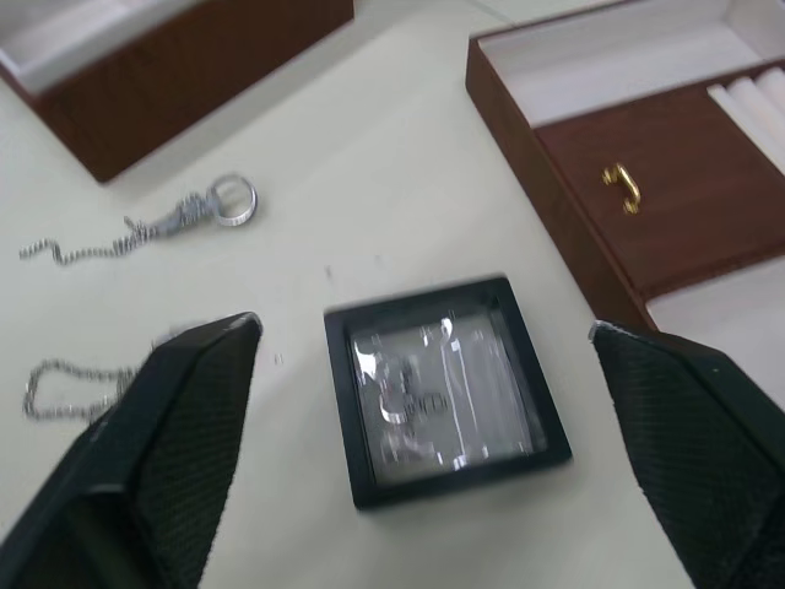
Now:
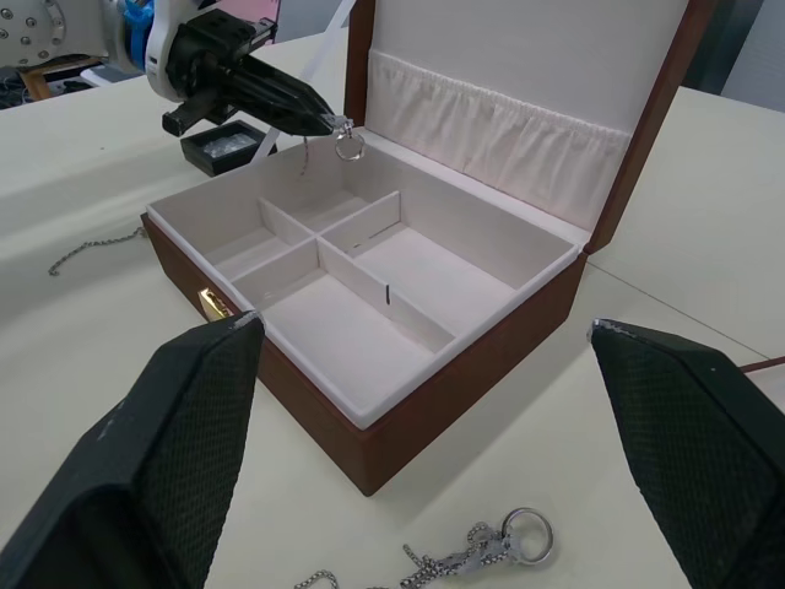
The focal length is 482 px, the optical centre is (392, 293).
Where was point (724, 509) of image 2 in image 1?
on the gripper
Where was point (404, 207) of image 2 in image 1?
out of view
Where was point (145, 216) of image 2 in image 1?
out of view
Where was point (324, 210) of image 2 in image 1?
out of view
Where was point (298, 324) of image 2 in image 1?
[63, 42]
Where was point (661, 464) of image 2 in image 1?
on the gripper
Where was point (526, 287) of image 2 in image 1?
out of view
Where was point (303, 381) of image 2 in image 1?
out of view
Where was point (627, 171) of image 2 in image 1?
out of view
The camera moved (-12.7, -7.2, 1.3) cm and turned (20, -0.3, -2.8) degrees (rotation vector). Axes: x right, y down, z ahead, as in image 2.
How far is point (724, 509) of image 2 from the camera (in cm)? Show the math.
In image 1: it moves with the camera, so can't triangulate
Depth ≈ 6.5 cm
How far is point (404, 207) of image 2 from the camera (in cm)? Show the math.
In image 1: out of view, so can't triangulate
Depth ≈ 36.1 cm
